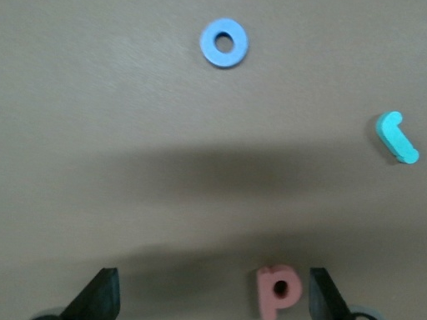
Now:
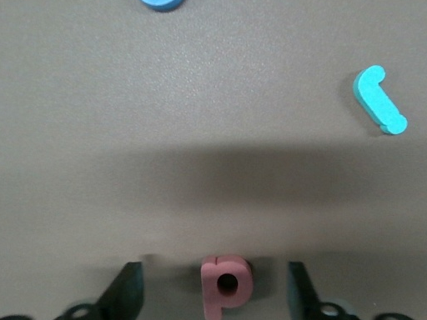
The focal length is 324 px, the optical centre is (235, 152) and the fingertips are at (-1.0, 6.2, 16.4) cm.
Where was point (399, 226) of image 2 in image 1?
[411, 234]
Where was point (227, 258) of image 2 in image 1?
[280, 268]
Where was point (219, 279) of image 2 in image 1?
[274, 286]
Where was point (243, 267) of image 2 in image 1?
[293, 274]
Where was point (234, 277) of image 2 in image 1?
[286, 283]
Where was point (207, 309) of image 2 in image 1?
[264, 310]
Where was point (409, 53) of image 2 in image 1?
[422, 101]
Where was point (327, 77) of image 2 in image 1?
[355, 119]
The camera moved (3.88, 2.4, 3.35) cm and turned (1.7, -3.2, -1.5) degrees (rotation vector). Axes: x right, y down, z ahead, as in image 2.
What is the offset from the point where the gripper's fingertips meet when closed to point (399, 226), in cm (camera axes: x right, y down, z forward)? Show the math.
Match in image 1: (411, 234)
Lens distortion: small
With the camera's turn undone = (411, 234) rotated by (-1.7, 3.2, 1.5) degrees = (434, 252)
Shift in x = 434 − 399 = 35 px
Pixels from centre = 434 − 235 = 199 px
Depth = (focal length × move right − pixels from centre × move ahead) / shift = (324 × 3.88 − 199 × 3.35) / 35 = (1257.12 − 666.65) / 35 = 590.47 / 35 = 16.9 cm
Right of the camera ≈ 8.7 cm
Down from the camera ≈ 3.9 cm
Offset = (right, down, depth) − fingertips = (8.7, 3.9, 16.9) − (-1.0, 6.2, 16.4) = (9.7, -2.3, 0.5) cm
Is that point where the fingertips would close? no
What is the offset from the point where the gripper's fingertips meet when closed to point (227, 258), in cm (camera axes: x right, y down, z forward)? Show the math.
Match in image 1: (280, 268)
Lens distortion: small
With the camera's turn undone = (280, 268) rotated by (-1.7, 3.2, 1.5) degrees = (296, 282)
Shift in x = 296 − 227 = 69 px
Pixels from centre = 296 − 235 = 61 px
Depth = (focal length × move right − pixels from centre × move ahead) / shift = (324 × 3.88 − 61 × 3.35) / 69 = (1257.12 − 204.35) / 69 = 1052.77 / 69 = 15.3 cm
Right of the camera = (x − centre x) × depth / focal length = (227 − 235) × 15.3 / 324 = -0.4 cm
Down from the camera = (y − centre y) × depth / focal length = (258 − 152) × 15.3 / 324 = 5.0 cm
Offset = (right, down, depth) − fingertips = (-0.4, 5.0, 15.3) − (-1.0, 6.2, 16.4) = (0.6, -1.2, -1.1) cm
Is that point where the fingertips would close? maybe
